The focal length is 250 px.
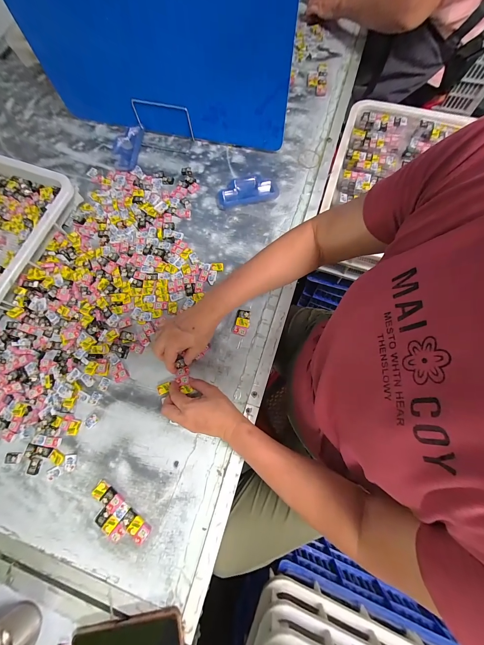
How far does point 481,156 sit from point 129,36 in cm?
61.3

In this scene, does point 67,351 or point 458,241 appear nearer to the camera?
point 458,241

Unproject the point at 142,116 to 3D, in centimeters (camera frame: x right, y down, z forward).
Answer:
(-25.2, -52.3, 63.7)

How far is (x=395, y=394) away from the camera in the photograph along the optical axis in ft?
0.739

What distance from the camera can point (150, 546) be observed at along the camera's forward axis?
416mm

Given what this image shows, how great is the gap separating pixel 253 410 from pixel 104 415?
0.283m

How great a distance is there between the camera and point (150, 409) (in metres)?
0.477

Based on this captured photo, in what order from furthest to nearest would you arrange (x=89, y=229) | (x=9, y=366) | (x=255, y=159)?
(x=255, y=159)
(x=89, y=229)
(x=9, y=366)

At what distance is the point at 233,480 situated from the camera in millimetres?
436

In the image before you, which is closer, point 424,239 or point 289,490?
point 424,239

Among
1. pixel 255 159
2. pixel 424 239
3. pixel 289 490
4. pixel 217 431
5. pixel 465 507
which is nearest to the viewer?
pixel 465 507

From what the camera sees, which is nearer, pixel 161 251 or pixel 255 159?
pixel 161 251

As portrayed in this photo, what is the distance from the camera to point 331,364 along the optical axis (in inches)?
12.52

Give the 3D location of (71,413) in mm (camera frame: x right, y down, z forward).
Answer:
(-322, 172, 474)

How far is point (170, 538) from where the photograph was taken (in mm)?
420

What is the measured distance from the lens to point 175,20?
39.0 cm

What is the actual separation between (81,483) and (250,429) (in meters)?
0.324

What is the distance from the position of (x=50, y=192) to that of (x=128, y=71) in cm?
31.2

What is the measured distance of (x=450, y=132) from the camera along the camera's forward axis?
0.672 meters

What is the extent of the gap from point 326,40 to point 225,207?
0.674 meters

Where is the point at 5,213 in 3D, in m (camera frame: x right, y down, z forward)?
(-0.549, -0.253, 0.584)

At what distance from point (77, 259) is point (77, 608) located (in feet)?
2.054

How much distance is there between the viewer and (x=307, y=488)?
33.2cm
